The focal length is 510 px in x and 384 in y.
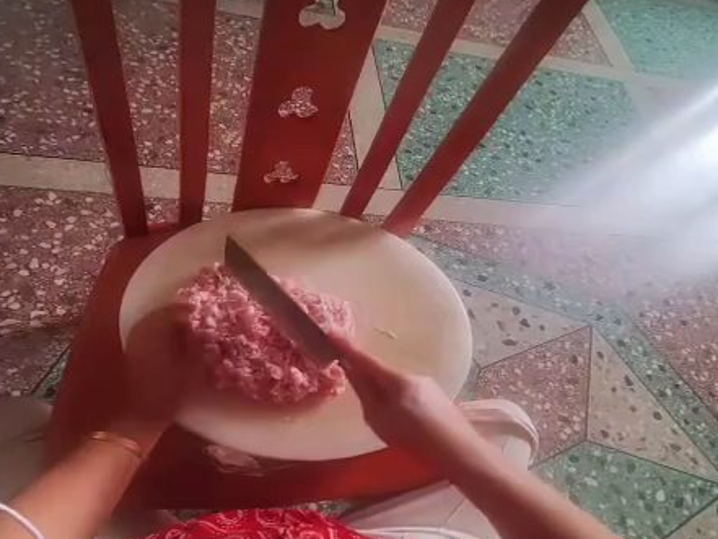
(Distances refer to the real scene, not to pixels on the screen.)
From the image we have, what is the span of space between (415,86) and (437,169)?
10.9 centimetres

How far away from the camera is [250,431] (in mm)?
459

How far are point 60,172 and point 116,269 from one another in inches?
27.80

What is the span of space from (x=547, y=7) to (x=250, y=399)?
512 mm

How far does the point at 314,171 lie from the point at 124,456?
426mm

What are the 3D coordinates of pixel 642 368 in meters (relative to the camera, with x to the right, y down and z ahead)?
(0.682, 0.321, 1.274)

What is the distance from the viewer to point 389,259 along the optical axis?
0.620m

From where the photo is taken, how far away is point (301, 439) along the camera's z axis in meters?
0.470

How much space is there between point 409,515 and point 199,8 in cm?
65.5

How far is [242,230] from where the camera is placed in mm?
592

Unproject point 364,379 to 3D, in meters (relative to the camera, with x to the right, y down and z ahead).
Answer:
(0.003, 0.102, 0.353)

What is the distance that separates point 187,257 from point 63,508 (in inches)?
12.80

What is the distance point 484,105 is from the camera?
53.5 cm

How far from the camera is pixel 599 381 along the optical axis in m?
1.205

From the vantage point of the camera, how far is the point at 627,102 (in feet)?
6.603

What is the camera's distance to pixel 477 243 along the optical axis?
133.3cm

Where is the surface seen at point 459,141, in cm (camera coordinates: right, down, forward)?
(10.1, -17.3, 55.9)

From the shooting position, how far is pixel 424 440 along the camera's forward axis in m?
0.324
